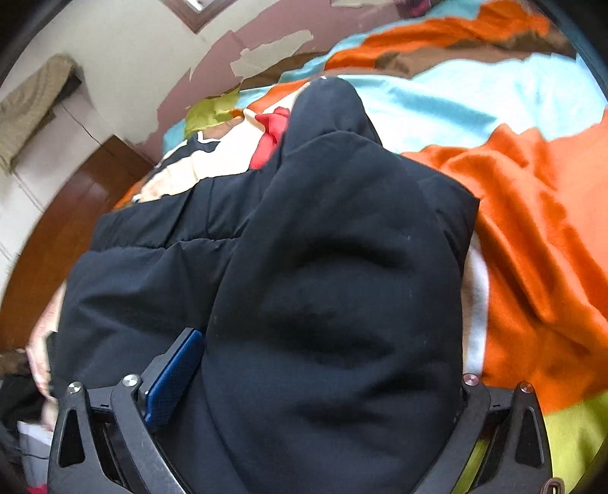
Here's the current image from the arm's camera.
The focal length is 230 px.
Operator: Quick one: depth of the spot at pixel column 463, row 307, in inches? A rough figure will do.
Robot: approximately 3 inches
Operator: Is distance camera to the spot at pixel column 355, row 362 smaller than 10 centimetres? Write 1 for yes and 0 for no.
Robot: 1
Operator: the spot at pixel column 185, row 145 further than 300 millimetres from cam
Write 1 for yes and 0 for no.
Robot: 1
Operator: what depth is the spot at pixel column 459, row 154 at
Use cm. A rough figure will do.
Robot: approximately 12 centimetres
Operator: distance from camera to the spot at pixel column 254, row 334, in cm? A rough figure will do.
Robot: approximately 9 centimetres
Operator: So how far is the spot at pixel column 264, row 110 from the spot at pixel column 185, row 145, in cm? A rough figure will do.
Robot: approximately 19 centimetres
